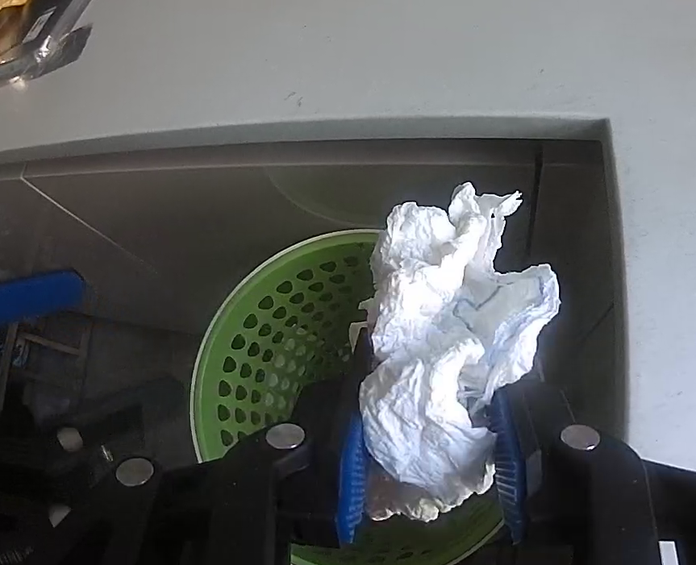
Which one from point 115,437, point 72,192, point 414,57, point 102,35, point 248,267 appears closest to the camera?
point 115,437

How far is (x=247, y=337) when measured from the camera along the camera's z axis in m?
0.429

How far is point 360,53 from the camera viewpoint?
0.246 m

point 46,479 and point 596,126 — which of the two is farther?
point 596,126

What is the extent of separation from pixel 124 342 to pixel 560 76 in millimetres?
1242

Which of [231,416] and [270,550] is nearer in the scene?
[270,550]

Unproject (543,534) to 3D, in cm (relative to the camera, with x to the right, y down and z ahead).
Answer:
(2.8, 4.0, 6.6)

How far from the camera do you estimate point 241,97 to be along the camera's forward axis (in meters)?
0.258

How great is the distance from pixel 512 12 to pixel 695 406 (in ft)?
0.713

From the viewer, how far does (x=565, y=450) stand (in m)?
0.073

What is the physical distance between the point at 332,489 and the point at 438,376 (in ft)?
0.090

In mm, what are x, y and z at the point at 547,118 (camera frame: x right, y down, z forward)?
(90, -75, 205)

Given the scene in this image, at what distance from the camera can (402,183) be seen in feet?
1.000

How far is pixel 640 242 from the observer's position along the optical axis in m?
0.174

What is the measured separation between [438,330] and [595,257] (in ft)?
0.711

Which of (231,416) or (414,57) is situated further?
(231,416)

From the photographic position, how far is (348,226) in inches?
15.43

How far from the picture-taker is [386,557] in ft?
1.103

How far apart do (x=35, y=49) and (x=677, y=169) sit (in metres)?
0.497

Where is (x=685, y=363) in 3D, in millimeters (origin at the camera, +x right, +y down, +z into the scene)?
(125, 35, 155)

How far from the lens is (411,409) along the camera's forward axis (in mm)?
86

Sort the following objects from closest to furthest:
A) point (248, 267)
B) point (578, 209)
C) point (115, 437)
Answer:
point (115, 437) < point (578, 209) < point (248, 267)

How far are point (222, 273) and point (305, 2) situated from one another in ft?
1.215
